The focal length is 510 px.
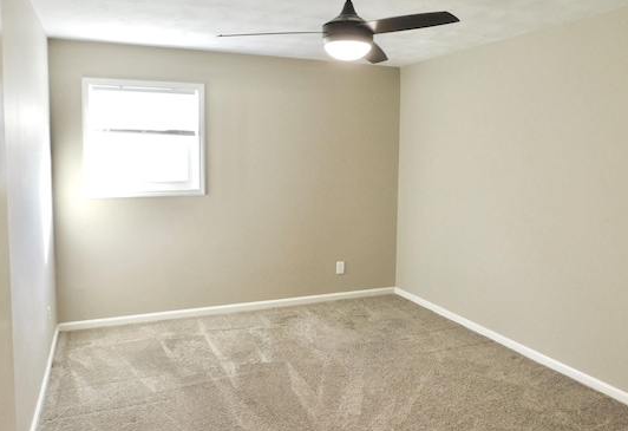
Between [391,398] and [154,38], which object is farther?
[154,38]

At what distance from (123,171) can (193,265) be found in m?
1.02

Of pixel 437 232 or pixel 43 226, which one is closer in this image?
pixel 43 226

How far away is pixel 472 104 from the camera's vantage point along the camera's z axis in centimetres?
427

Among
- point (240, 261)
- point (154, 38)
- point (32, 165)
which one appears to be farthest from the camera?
point (240, 261)

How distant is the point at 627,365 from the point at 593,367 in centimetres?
25

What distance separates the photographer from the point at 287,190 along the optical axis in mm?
4926

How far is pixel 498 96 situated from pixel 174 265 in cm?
310

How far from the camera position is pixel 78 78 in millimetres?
4133

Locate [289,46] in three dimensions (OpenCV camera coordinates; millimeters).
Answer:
(-204, -1425, 4300)

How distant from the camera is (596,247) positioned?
3249mm

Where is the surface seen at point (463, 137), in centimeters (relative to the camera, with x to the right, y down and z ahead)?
(130, -68, 441)

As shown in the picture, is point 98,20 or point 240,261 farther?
point 240,261

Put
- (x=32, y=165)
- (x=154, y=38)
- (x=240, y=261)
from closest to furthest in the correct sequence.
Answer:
1. (x=32, y=165)
2. (x=154, y=38)
3. (x=240, y=261)

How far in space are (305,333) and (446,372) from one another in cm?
125

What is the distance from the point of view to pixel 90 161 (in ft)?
13.8

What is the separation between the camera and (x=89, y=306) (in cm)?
434

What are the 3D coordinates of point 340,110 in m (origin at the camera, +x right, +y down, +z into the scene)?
(0.26, -1.04, 5.04)

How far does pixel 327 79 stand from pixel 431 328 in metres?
2.54

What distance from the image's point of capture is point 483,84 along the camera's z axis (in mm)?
4148

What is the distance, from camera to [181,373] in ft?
11.3

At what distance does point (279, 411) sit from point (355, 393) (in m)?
0.52

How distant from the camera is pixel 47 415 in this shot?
2.90 metres
